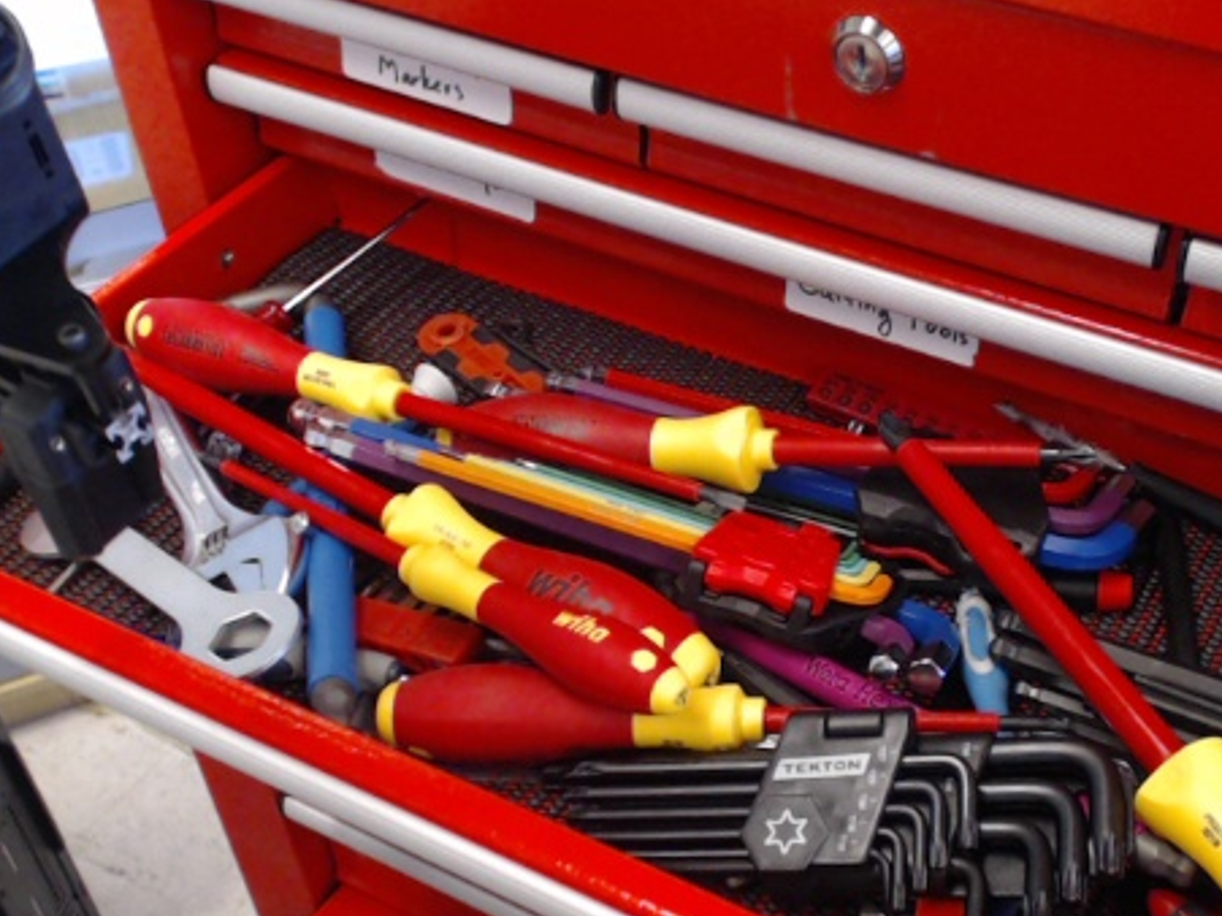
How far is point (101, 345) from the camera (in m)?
0.327
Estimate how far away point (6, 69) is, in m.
0.315
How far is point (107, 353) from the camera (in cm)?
32.6
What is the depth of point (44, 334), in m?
0.329
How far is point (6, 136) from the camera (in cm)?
32.0
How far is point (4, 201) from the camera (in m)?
0.325
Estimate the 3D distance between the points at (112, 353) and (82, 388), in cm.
1.1
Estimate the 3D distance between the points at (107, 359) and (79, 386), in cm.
0.9
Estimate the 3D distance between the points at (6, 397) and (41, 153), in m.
0.051
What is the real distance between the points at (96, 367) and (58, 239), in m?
0.037
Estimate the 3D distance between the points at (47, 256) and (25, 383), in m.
0.035
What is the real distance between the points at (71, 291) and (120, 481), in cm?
4.0
